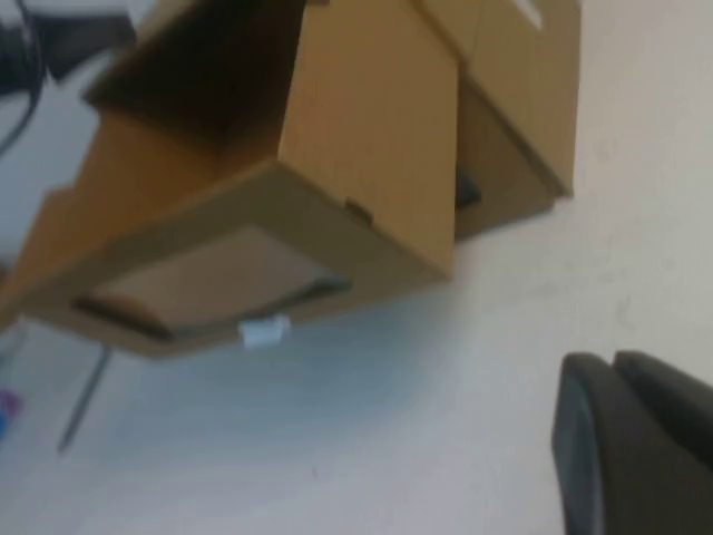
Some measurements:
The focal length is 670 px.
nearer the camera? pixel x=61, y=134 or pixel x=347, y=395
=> Pixel x=347, y=395.
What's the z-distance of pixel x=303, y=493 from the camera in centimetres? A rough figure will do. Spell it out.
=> Forty-nine centimetres.
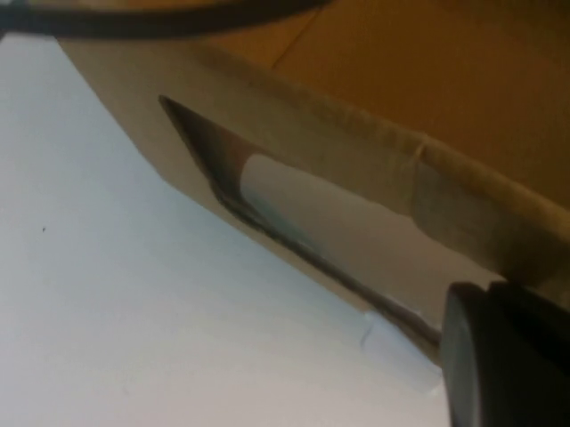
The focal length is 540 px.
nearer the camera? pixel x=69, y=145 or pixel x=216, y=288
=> Pixel x=216, y=288.
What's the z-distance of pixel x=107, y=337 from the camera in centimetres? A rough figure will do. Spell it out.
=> Forty centimetres.
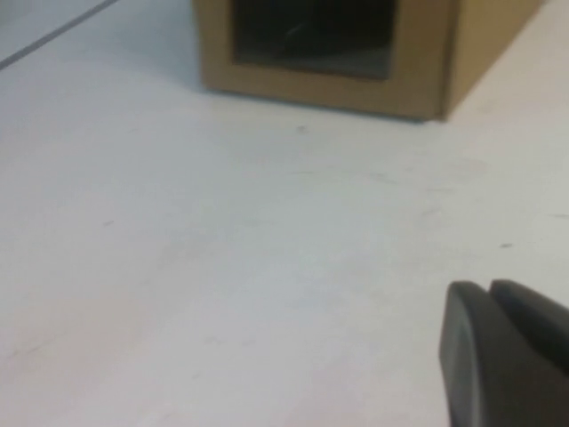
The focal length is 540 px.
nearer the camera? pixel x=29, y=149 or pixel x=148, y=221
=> Pixel x=148, y=221.
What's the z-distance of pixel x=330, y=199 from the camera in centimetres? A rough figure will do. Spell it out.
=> Forty-two centimetres.
